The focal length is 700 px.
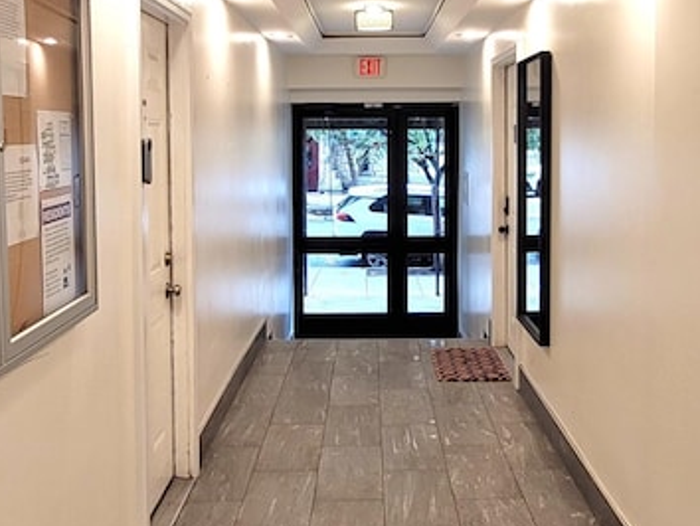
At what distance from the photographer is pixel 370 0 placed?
443 centimetres

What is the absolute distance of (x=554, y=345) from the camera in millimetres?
3518

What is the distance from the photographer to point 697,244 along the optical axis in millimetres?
1859

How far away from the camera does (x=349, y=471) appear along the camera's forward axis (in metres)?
3.40

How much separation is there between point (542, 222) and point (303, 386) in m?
1.92

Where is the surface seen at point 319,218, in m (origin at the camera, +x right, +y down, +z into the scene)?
(-0.32, -0.48, 7.39)

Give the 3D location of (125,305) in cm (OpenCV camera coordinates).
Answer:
(-73, 13, 236)

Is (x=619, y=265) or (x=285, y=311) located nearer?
(x=619, y=265)

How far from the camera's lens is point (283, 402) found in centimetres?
431

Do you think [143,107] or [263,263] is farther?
[263,263]

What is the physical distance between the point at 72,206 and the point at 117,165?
475 millimetres

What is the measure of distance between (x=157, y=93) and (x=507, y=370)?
2968 mm

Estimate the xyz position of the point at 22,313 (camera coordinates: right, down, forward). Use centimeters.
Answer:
(-71, 10, 158)

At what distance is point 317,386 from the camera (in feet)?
15.0

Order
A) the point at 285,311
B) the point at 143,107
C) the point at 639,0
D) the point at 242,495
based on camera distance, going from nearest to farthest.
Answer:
the point at 639,0 < the point at 143,107 < the point at 242,495 < the point at 285,311

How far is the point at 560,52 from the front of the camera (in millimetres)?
3157

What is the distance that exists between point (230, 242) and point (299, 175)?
3.24 meters

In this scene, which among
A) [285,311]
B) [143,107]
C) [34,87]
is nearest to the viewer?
[34,87]

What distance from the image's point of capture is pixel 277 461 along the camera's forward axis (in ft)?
11.6

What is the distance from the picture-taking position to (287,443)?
12.2 ft

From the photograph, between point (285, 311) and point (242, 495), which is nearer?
point (242, 495)

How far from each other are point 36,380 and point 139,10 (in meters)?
1.30

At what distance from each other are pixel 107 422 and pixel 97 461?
0.40 feet
